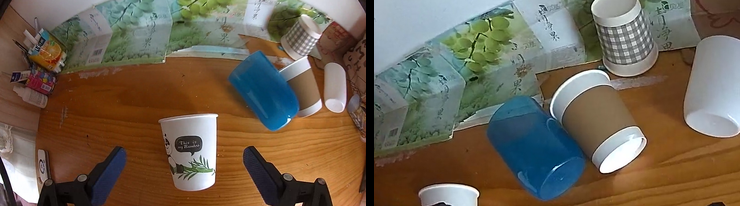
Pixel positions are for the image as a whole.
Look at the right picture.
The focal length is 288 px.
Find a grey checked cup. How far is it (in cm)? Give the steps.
Location: (624, 34)
Opposite edges: (599, 39), (650, 26)
Apparent size = √((650 - 599)² + (39 - 26)²) = 53 px
Physical size ≈ 5.8 cm
Depth = focal length · physical size / apparent size = 288 · 5.8 / 53 = 31.5 cm
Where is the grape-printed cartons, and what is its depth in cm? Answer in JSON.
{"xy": [484, 69], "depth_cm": 43.6}
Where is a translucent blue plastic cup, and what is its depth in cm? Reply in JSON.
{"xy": [539, 150], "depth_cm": 26.6}
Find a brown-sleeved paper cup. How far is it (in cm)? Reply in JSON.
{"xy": [599, 127], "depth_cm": 25.3}
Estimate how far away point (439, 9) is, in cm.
32.9
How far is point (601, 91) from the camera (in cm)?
26.7
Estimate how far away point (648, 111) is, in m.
0.31
